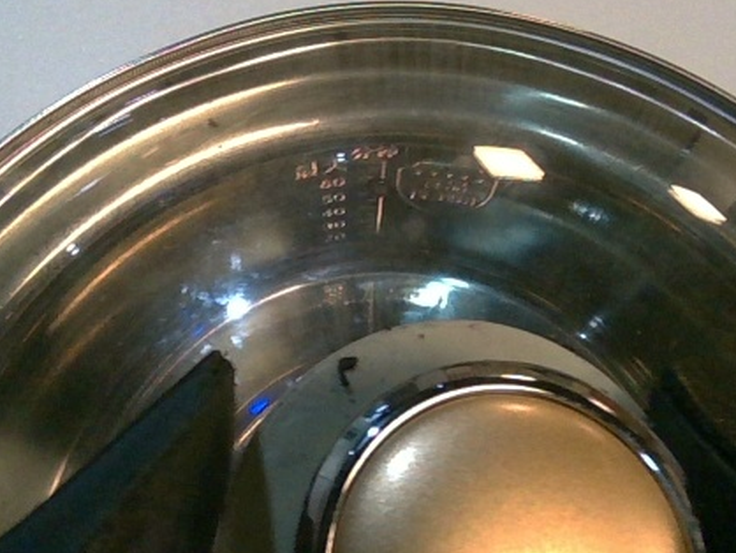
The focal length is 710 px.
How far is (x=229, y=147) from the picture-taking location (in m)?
0.173

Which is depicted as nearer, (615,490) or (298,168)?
(615,490)

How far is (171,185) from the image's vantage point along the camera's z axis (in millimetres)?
170

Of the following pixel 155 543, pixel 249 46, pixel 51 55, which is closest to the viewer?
pixel 155 543

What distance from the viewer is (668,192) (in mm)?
174

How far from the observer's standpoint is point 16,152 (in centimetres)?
14.9

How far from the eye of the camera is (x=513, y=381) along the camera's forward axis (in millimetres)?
79

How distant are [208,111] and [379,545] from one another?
0.400 feet

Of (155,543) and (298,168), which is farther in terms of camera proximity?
(298,168)

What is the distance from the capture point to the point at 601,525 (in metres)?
0.075

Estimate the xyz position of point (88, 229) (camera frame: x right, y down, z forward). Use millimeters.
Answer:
(-64, -11, 162)

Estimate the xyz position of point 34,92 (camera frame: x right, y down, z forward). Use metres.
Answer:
(-0.163, -0.090, 0.340)

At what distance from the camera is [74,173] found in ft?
0.516

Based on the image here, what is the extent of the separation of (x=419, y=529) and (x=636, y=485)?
0.024 meters

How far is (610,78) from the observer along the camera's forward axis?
170 millimetres

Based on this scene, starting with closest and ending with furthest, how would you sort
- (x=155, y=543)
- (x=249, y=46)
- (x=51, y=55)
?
1. (x=155, y=543)
2. (x=249, y=46)
3. (x=51, y=55)

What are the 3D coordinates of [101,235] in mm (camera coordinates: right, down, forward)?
(-62, -10, 164)

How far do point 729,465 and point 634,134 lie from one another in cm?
11.4

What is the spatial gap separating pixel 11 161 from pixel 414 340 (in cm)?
10.5

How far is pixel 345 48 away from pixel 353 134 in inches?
0.85

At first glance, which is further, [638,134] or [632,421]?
[638,134]

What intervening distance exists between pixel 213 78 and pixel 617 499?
0.425 feet

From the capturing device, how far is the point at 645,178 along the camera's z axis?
0.175m
